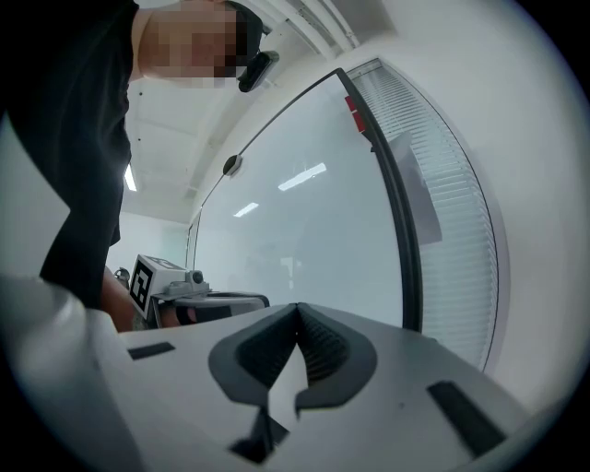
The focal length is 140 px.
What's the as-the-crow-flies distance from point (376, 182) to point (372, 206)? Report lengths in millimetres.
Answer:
31 mm
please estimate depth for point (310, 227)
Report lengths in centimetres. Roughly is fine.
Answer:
22 cm
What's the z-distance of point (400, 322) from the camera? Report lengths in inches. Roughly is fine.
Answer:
5 in
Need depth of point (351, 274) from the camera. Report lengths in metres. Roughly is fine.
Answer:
0.17 m
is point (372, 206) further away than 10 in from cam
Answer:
nope
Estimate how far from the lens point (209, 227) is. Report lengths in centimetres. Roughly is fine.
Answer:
70 cm
